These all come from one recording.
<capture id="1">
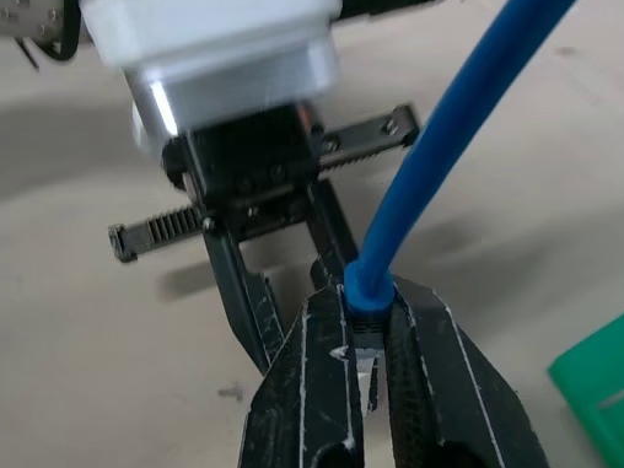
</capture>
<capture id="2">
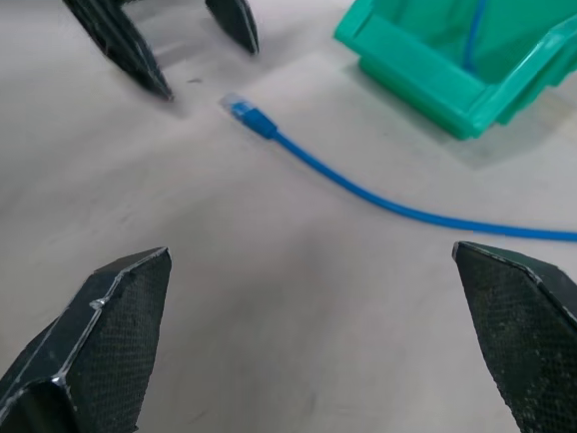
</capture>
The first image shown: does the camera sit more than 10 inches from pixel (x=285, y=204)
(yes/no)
No
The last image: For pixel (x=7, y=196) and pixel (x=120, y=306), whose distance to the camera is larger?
pixel (x=7, y=196)
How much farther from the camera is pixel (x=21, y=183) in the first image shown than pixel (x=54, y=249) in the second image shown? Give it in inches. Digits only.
2.6
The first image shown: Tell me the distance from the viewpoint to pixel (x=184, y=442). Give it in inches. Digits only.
5.7
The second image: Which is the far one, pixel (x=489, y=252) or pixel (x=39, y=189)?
pixel (x=39, y=189)
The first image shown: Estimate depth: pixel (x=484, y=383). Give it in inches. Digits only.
2.5
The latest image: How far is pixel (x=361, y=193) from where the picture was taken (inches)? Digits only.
7.8
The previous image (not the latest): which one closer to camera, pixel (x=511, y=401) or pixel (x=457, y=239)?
pixel (x=511, y=401)
